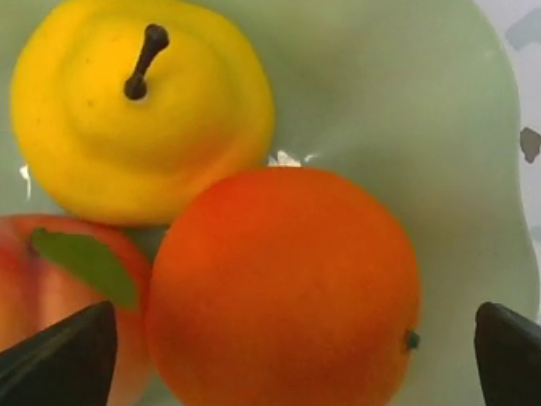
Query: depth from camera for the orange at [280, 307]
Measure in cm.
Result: 14.7cm
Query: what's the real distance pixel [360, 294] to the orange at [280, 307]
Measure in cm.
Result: 2.0cm
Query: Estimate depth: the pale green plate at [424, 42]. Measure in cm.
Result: 17.3cm
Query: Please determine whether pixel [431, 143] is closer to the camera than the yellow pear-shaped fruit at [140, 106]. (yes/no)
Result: No
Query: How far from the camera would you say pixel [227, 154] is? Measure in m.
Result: 0.175m
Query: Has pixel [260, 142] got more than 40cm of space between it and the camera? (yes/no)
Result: No
